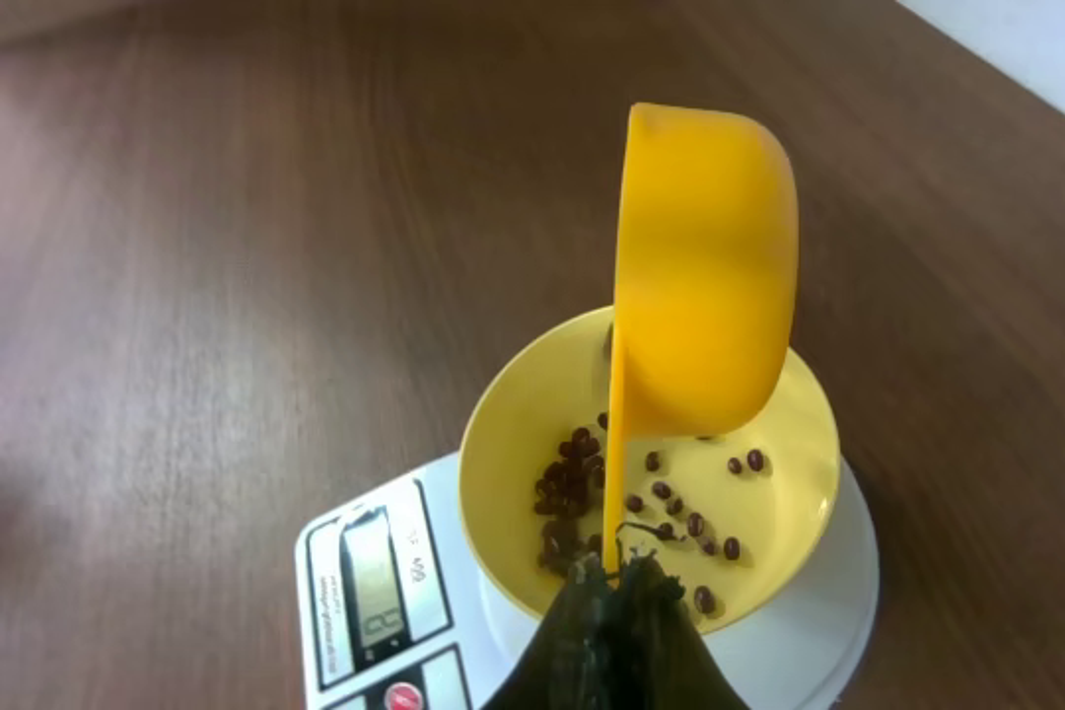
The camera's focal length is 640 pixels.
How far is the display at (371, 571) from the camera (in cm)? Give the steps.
True size ≈ 5.1 cm
Endpoints: (363, 520), (382, 640)
Size in the image = sqrt((382 - 363)^2 + (640 - 520)^2) = 121 px
Distance from the camera = focal length * true size / size in the image = 640 * 5.1 / 121 = 27.0 cm
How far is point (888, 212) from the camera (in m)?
0.371
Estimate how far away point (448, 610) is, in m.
0.242
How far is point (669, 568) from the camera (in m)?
0.221
